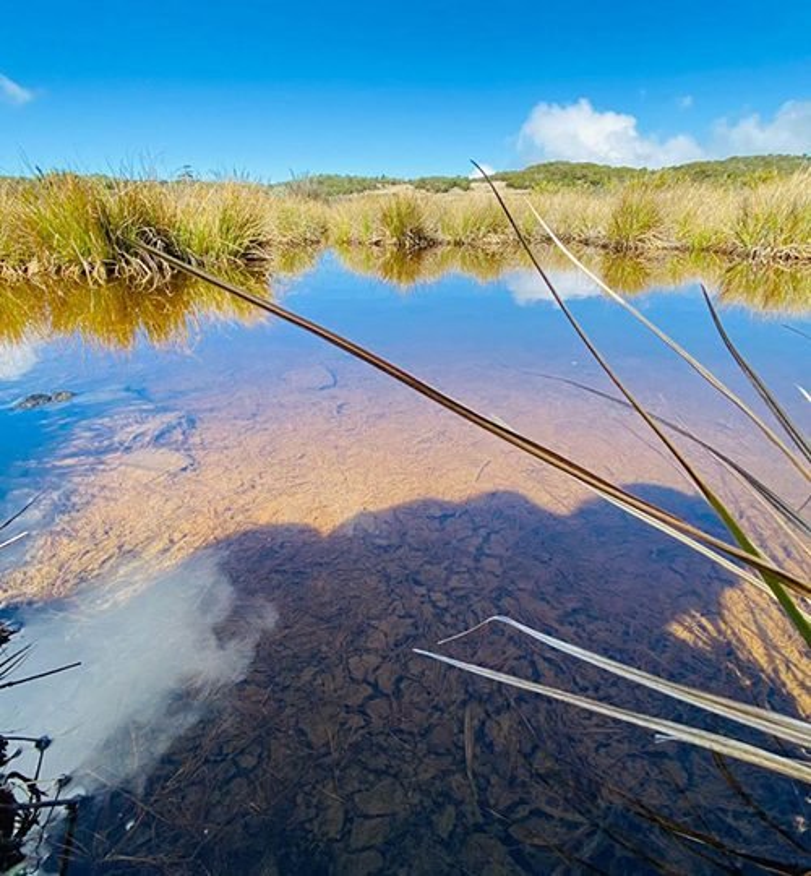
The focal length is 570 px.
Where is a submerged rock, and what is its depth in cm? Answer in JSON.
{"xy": [44, 399], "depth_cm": 281.3}
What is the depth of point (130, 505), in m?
2.239
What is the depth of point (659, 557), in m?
2.093
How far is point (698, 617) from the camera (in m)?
1.920
